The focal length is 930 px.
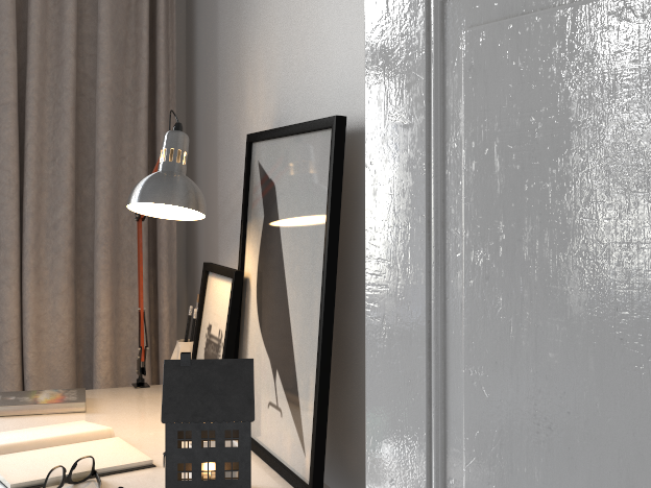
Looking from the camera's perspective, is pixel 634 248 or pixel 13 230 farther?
pixel 13 230

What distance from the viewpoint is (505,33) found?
2.92 ft

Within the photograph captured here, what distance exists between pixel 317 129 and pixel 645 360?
34.6 inches

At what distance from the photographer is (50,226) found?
242 cm

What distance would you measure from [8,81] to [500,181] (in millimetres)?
1779

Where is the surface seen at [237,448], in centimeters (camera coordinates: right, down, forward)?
(-13, 30, 136)

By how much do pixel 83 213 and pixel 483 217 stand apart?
5.83 feet

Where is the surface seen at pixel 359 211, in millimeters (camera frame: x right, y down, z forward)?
(55, -54, 1521)

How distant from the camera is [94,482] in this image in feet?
5.18

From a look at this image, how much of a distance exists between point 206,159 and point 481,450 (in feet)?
5.39

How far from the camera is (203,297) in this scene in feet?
6.90

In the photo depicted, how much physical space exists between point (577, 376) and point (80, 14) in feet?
6.62

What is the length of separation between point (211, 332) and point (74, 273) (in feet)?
2.03

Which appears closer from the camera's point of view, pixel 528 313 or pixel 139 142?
pixel 528 313

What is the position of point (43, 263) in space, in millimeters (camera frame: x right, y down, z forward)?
(-742, 51, 2413)

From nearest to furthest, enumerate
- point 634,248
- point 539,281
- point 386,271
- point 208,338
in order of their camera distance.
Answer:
point 634,248 < point 539,281 < point 386,271 < point 208,338

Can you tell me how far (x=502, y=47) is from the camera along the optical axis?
895mm

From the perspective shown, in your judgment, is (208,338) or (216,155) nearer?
(208,338)

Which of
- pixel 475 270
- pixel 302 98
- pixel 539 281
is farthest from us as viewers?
pixel 302 98

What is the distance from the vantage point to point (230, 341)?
1878 millimetres

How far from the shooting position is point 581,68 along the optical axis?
0.81 meters

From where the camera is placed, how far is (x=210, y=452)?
1353 millimetres

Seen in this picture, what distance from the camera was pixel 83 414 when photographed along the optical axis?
2.06 m
